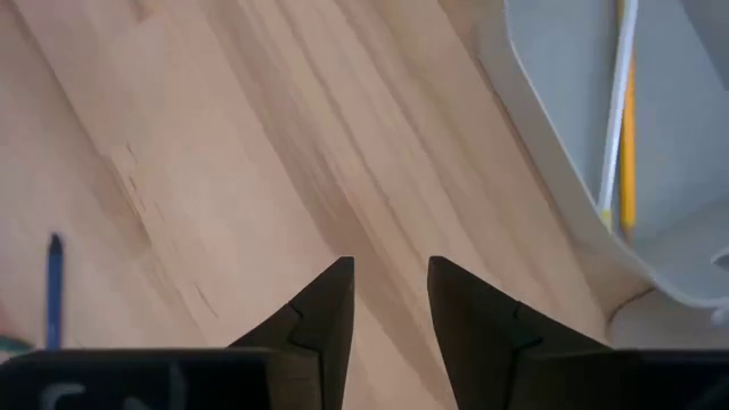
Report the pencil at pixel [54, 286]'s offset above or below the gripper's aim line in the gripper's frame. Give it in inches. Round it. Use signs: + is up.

-4

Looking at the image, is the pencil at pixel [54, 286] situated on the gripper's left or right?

left

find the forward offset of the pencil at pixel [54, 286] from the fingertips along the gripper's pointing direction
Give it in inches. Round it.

5

